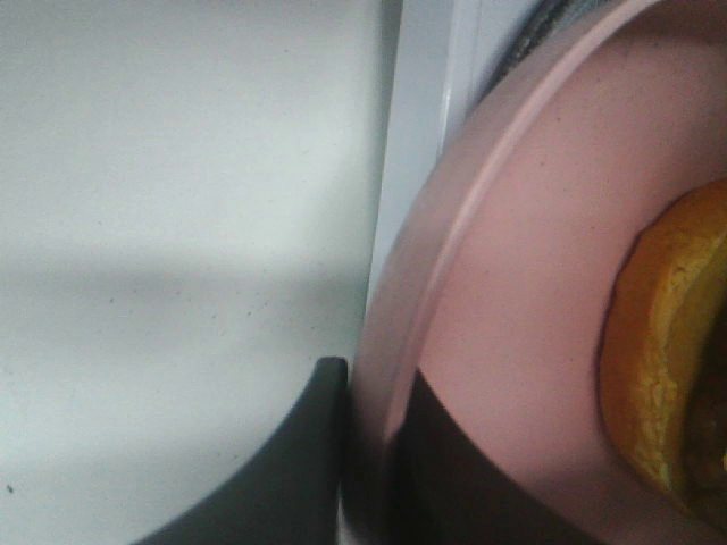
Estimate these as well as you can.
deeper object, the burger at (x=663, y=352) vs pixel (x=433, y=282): burger at (x=663, y=352)
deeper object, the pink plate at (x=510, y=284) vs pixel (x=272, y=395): pixel (x=272, y=395)
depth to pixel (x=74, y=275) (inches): 5.9
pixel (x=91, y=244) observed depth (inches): 5.9
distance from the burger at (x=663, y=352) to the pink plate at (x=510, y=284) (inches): 1.8
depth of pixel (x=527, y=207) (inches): 5.5
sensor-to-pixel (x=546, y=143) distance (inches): 5.3
